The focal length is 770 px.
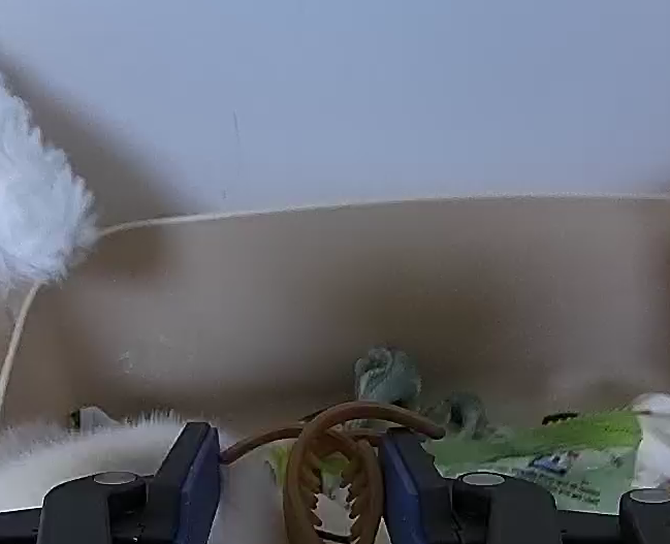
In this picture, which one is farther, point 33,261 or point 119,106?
point 119,106

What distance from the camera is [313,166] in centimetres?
25.9

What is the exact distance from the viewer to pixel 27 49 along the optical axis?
0.732 feet

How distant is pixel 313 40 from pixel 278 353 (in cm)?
10.2

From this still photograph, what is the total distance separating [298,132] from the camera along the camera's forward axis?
0.250 metres

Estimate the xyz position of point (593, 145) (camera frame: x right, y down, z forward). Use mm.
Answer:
(89, -44, 253)

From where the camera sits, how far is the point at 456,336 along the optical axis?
0.845 feet

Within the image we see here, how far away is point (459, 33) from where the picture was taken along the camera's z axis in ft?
0.742

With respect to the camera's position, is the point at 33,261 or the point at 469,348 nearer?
the point at 33,261

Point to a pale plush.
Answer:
(95, 452)

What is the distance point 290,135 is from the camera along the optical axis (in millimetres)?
251

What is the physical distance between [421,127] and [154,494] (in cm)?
17.4

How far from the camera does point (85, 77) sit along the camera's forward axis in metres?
0.233

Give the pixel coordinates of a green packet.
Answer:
(550,442)

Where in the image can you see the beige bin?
[406, 215]

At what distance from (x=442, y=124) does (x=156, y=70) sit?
9.4cm

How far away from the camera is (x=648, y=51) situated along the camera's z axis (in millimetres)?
228

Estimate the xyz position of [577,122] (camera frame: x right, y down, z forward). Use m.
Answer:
(0.082, -0.050, 0.247)

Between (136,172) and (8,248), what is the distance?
0.099 meters
